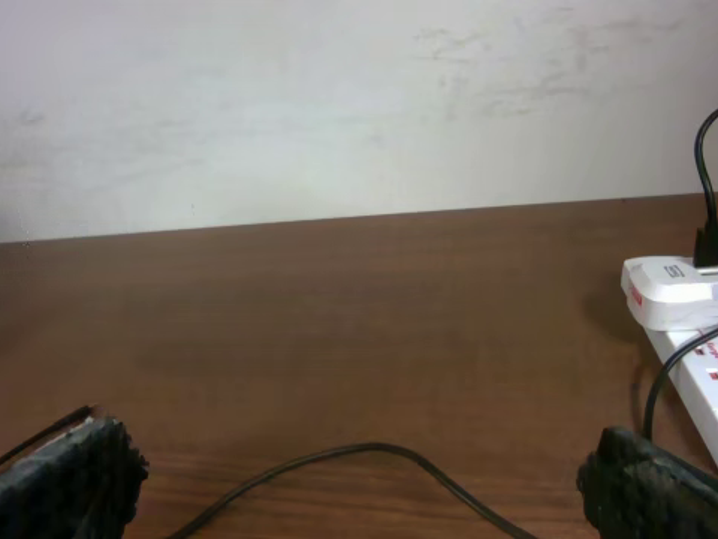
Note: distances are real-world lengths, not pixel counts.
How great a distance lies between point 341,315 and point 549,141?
0.329 metres

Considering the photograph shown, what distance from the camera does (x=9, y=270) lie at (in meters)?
0.653

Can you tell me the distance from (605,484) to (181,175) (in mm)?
652

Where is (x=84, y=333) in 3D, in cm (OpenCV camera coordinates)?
(-27.3, 6.3, 48.4)

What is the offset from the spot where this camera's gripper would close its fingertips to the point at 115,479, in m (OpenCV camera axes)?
(-0.046, 0.004, -0.006)

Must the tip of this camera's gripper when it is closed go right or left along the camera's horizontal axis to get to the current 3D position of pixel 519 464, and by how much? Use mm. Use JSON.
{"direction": "right", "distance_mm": 94}

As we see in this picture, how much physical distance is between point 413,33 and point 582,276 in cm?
31.5

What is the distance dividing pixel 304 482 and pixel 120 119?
538 millimetres

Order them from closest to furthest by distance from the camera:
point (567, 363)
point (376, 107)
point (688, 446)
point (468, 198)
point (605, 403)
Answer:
point (688, 446), point (605, 403), point (567, 363), point (376, 107), point (468, 198)

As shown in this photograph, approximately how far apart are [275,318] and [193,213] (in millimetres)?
292

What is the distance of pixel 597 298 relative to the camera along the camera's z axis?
41.5 centimetres

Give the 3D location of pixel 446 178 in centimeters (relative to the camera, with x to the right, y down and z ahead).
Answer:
(10.9, -11.3, 60.3)

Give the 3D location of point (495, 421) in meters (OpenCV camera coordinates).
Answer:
(0.089, 0.099, 0.314)

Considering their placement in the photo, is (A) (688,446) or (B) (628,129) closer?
(A) (688,446)

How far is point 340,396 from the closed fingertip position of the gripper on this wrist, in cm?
26.7

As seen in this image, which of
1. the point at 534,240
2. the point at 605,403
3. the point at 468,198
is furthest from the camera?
the point at 468,198

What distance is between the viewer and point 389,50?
54.2 centimetres

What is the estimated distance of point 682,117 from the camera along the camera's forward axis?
53.2cm

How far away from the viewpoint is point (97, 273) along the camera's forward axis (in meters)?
0.602

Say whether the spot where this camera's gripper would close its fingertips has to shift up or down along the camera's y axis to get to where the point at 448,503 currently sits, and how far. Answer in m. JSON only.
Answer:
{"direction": "down", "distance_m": 0.095}

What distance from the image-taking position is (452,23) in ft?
1.710

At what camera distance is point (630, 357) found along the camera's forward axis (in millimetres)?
347

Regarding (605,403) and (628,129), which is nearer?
(605,403)

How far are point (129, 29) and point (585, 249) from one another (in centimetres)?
57.2

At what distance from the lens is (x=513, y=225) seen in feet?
1.836

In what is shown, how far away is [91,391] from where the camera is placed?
40.1cm

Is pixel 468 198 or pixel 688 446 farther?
pixel 468 198
